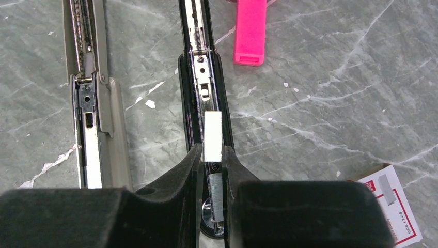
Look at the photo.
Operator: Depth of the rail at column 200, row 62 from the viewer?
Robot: Around 17.1 cm.
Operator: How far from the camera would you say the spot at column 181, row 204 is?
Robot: It's 6.5 cm away.
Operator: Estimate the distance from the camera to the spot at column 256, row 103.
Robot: Roughly 20.1 cm from the viewpoint.
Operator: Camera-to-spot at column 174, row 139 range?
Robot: The spot at column 174, row 139 sits about 19.2 cm away.
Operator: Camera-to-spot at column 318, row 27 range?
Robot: Looks like 21.2 cm.
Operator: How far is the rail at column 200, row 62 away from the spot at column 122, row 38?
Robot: Roughly 8.0 cm in a straight line.
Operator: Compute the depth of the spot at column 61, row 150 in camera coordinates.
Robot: Looks like 18.4 cm.
